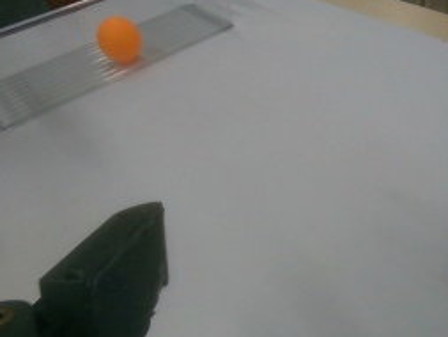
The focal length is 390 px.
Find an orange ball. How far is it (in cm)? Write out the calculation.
Location: (117, 32)
Edge pixels: (105, 54), (134, 25)
Size in the image = √((134 − 105)² + (54 − 25)²) = 41 px
Real size ≈ 3.7 cm
Distance = focal length × real size ÷ size in the image = 390 × 3.7 ÷ 41 = 35.2 cm
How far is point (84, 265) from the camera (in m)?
0.067
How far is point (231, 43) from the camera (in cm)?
39.6
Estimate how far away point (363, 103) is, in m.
0.312
